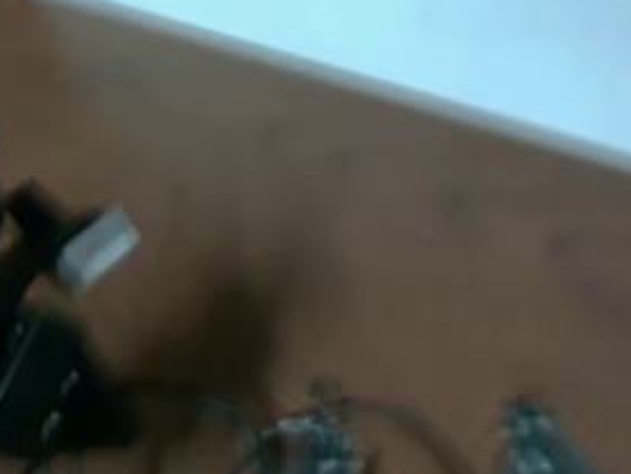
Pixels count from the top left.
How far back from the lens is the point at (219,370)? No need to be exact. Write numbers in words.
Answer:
five hundred two millimetres
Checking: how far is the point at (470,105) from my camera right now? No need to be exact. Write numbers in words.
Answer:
six hundred thirty-seven millimetres
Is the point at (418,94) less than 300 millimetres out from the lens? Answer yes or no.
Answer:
no
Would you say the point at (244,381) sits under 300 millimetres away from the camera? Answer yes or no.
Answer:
no
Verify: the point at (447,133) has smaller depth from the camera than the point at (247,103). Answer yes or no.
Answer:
yes
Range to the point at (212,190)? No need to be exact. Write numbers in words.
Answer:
six hundred forty-one millimetres
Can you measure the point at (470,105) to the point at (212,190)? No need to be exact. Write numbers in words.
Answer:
two hundred thirty-four millimetres
